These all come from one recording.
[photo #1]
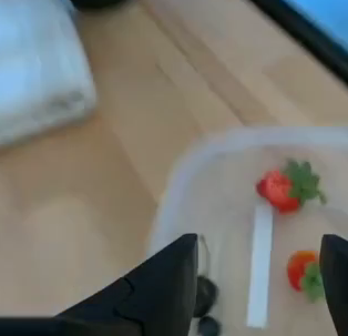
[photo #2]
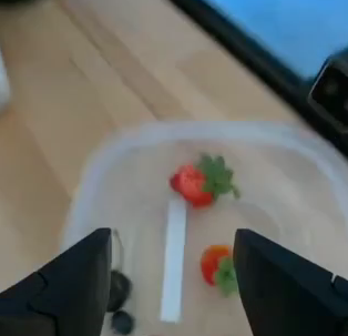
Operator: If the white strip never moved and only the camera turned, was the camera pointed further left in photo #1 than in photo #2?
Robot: yes
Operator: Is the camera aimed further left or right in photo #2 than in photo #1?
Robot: right
